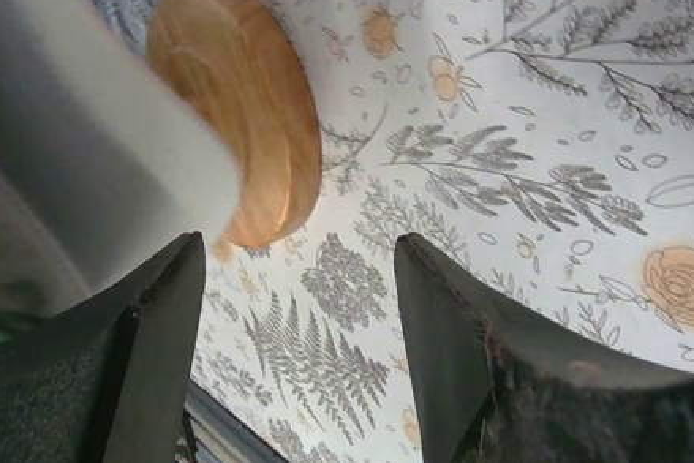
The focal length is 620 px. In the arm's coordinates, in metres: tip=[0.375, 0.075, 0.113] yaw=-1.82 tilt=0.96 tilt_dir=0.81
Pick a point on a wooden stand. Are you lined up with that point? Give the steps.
Wooden stand: at (218, 46)
Where the gripper would land if lowered straight down: (548, 131)
Gap right in the image: about -0.169 m
Gap up in the image: about -0.003 m
Image right, in the arm's axes = (cos(yaw), sin(yaw)) = (cos(-1.82), sin(-1.82)) = (-0.247, -0.969)
Image up, in the arm's axes = (-sin(yaw), cos(yaw)) = (0.969, -0.247)
Move = gap right * image right + gap up * image up = -0.169 * (-0.247, -0.969) + (-0.003) * (0.969, -0.247) = (0.039, 0.165) m
Goal = tip + move = (0.375, 0.075) + (0.039, 0.165) = (0.414, 0.240) m
Distance to move = sqrt(0.039^2 + 0.165^2) = 0.170 m
Lined up (within 0.02 m)? 0.170 >= 0.02, so no
